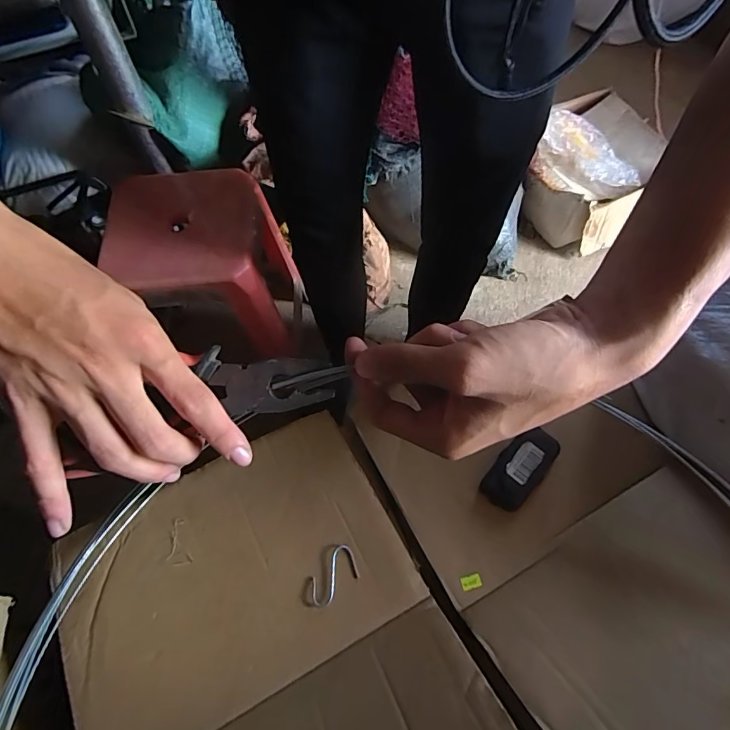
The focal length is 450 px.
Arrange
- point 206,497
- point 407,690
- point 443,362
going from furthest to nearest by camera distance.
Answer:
point 206,497 > point 407,690 > point 443,362

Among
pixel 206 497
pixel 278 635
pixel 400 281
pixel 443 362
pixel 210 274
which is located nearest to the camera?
pixel 443 362

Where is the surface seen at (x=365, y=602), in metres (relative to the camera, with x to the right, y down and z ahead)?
(0.000, 0.256, 0.485)

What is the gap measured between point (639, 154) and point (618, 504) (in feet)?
3.77

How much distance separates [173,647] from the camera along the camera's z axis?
0.47m

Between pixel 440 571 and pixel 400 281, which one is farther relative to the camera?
pixel 400 281

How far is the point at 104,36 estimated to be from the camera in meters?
0.71

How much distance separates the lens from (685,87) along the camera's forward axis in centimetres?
115.7

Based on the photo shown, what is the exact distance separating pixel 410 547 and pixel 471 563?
2.70 inches

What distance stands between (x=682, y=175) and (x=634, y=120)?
4.358 ft

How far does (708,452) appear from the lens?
513 mm

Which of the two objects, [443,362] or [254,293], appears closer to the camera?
[443,362]

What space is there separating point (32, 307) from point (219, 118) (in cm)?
88.4

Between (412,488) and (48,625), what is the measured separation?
15.81 inches

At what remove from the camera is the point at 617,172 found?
1.20 m

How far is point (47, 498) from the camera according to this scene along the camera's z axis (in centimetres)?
23.9

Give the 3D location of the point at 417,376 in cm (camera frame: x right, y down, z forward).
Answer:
(2.7, 0.6, 23.0)

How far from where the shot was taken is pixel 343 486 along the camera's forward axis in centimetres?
54.0

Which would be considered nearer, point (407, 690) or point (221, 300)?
point (407, 690)

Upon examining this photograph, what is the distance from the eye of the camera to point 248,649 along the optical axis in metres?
0.47

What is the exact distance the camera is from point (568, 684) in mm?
381

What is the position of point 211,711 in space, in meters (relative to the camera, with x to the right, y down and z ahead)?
(-0.151, 0.343, 0.444)

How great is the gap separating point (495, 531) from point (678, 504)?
0.21 m
